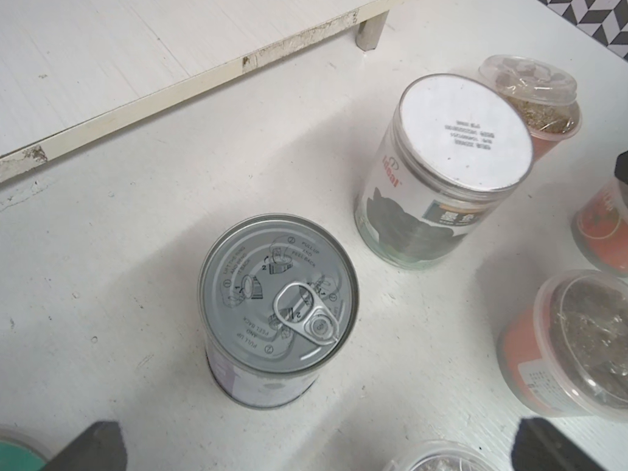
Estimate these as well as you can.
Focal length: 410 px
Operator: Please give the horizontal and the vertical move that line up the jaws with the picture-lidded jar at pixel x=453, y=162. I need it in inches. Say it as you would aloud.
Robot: Three inches to the right; zero inches up
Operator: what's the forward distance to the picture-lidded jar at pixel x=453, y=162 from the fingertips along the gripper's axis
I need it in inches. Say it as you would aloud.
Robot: Six inches
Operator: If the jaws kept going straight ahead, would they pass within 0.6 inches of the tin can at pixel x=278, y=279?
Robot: No
